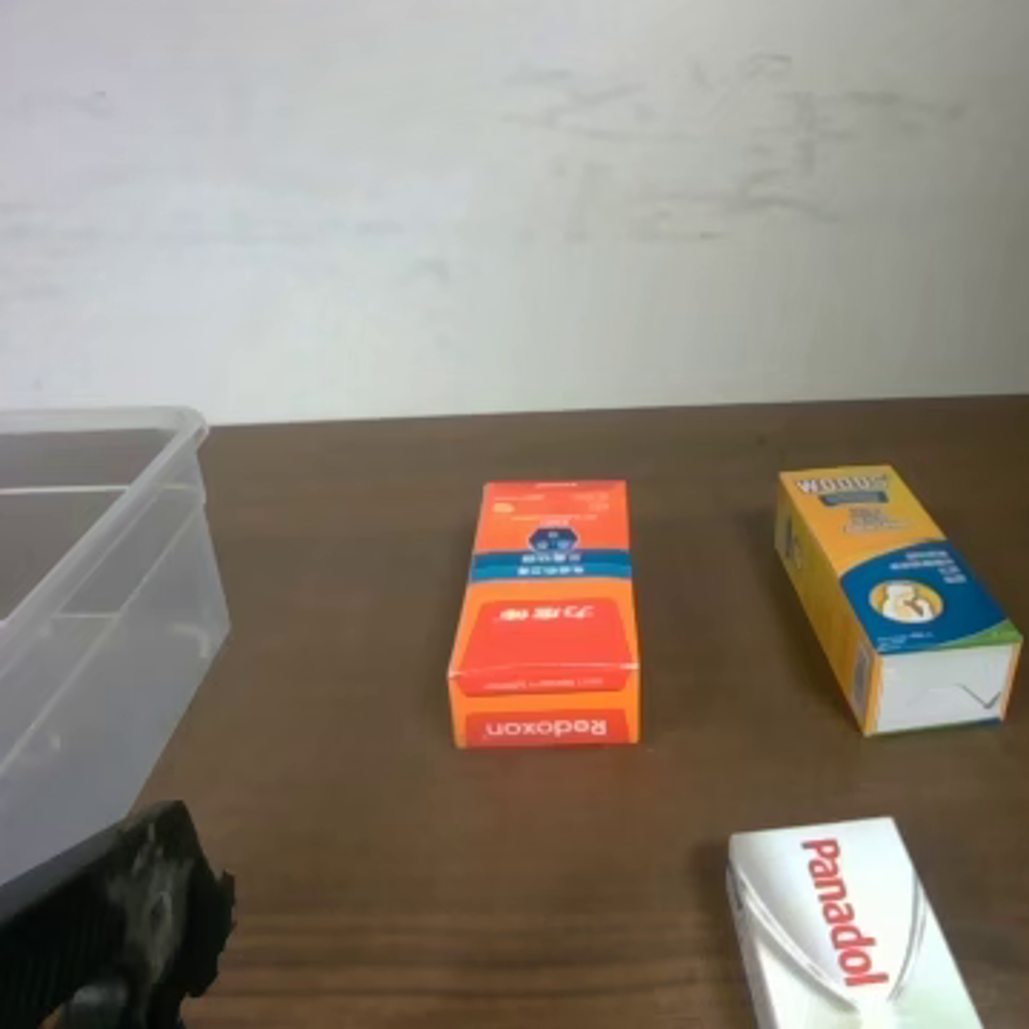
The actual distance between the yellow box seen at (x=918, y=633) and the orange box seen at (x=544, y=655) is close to 137 millimeters.
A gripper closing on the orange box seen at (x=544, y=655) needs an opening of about 66 millimeters.
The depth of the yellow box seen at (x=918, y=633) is 339 millimeters.
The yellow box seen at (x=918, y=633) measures 67 millimeters across.
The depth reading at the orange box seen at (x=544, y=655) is 335 millimeters.
